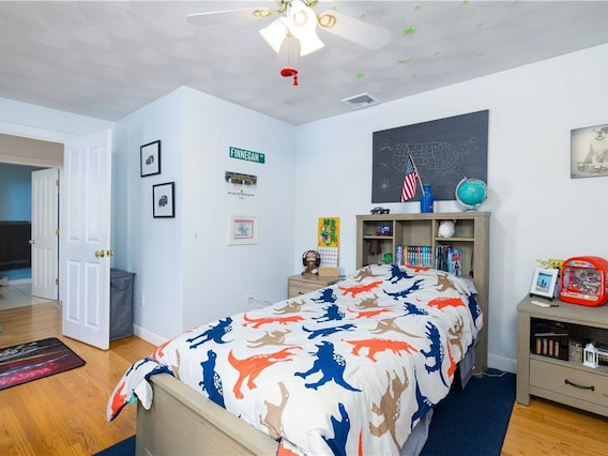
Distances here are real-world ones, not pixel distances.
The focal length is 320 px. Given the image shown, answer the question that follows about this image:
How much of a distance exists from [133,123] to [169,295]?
200 cm

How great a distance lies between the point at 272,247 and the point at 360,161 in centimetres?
141

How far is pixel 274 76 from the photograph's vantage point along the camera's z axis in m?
2.73

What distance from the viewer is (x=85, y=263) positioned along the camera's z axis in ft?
10.9

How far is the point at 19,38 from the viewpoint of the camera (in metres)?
2.18

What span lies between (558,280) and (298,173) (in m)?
2.80

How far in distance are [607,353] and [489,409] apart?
0.78 meters

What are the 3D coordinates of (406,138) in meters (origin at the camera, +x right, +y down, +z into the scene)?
(1.00, -0.87, 3.16)

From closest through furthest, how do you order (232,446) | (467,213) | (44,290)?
(232,446)
(467,213)
(44,290)

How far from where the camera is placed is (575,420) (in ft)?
6.62

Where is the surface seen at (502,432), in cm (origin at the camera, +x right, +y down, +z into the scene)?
(116, 119, 189)

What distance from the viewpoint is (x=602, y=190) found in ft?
7.44

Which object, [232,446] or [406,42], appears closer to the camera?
[232,446]

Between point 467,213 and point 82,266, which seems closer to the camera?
point 467,213

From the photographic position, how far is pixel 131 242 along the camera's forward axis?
3679 millimetres

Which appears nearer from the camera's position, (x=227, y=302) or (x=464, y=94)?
(x=464, y=94)

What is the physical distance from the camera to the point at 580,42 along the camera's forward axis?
2233 millimetres

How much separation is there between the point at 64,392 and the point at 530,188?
3816 mm

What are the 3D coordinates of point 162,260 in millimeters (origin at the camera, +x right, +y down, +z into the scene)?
(-1403, 322, 3198)

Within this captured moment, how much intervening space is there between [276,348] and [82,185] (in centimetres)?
308

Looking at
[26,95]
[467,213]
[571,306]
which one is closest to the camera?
[571,306]

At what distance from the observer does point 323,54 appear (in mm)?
2356

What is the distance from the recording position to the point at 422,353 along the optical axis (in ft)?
5.04
